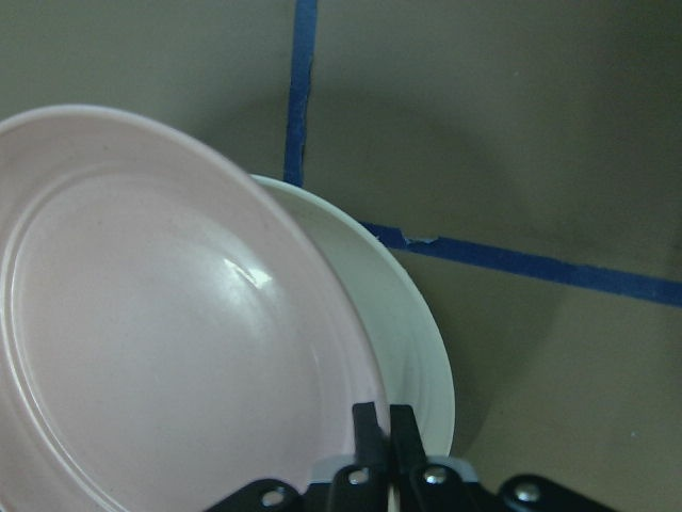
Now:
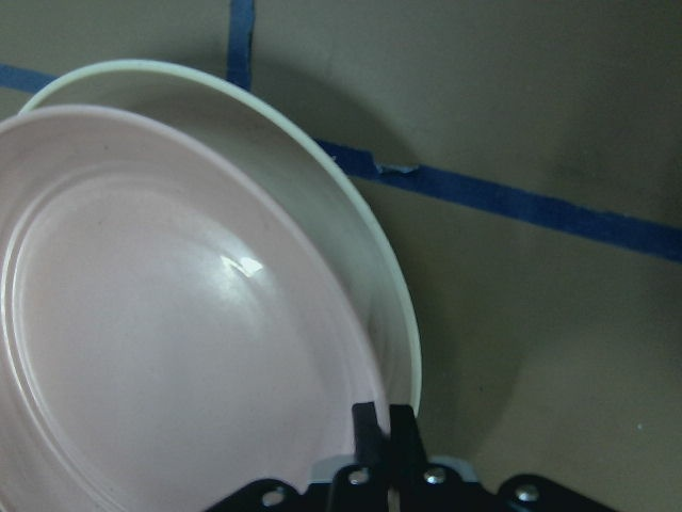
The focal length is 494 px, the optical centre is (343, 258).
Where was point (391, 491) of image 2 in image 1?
on the gripper
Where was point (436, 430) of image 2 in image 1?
[466, 451]
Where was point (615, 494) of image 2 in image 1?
[620, 494]
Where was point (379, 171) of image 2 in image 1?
[407, 242]
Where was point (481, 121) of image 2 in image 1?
[483, 202]
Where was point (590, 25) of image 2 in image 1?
[557, 134]
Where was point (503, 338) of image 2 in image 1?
[515, 369]
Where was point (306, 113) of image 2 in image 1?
[348, 202]
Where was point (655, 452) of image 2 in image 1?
[647, 455]
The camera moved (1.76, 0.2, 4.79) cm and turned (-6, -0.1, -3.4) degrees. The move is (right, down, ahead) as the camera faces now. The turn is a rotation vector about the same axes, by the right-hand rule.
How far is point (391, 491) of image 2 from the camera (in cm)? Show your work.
Same point in image 1: it moves with the camera, so can't triangulate
Estimated depth ≈ 11.6 cm
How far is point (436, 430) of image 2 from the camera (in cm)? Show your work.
Same point in image 1: (466, 451)
Lens distortion: small
Corrected for the turn = (466, 451) rotated by (6, 0.1, 3.4) degrees = (453, 400)
Shift in y = 400 - 430 = -30 px
Pixels from centre = 400 - 258 = 142 px
Depth = (focal length · move down - pixels from centre · move ahead) / shift = (494 · 0.2 - 142 · 4.79) / (-30) = (98.8 - 680.18) / (-30) = -581.38 / (-30) = 19.4 cm
